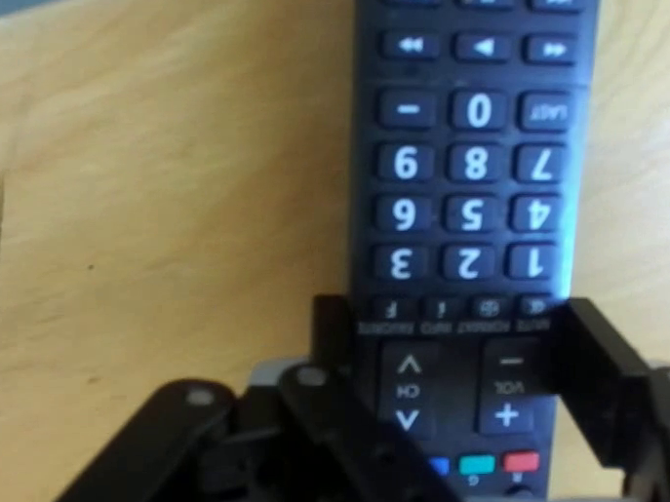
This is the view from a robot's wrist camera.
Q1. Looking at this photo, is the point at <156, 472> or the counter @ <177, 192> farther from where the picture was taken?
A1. The counter @ <177, 192>.

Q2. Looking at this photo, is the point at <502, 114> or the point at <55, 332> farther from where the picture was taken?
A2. The point at <55, 332>.

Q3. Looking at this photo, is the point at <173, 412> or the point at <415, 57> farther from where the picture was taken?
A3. The point at <415, 57>.

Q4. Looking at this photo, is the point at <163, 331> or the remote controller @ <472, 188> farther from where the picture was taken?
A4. The point at <163, 331>.

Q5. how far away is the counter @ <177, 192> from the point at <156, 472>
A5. Around 9.2cm.

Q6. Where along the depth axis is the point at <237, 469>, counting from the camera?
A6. Around 11.4cm.

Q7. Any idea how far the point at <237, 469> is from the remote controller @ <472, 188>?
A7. Around 7.3cm.

